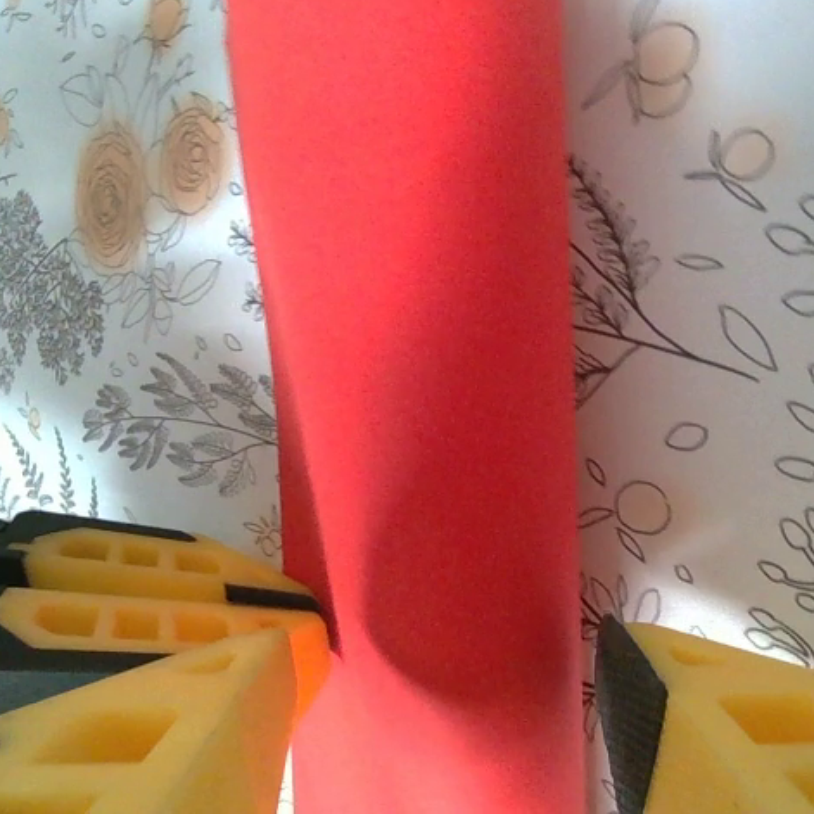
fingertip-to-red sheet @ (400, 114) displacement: left by 1 centimeter, up by 7 centimeters, forward by 4 centimeters
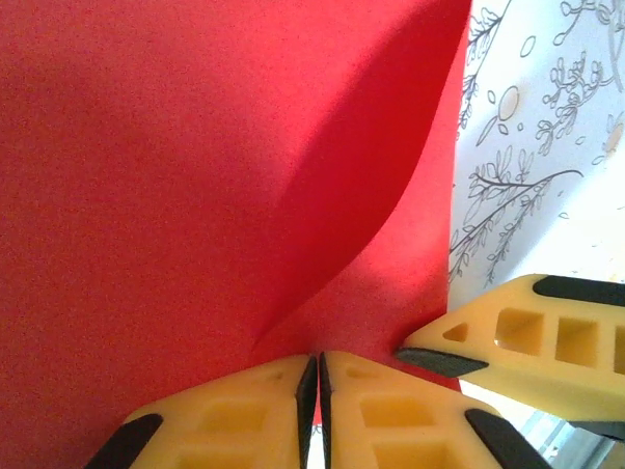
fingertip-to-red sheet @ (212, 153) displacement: left by 2 centimeters, up by 6 centimeters, back by 1 centimeter
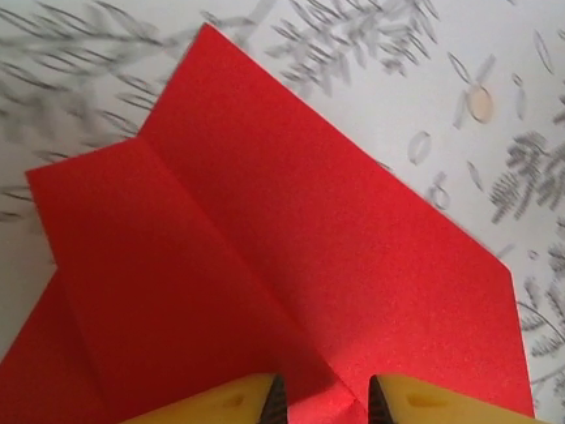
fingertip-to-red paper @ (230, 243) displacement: left by 2 centimeters, up by 3 centimeters, forward by 1 centimeter
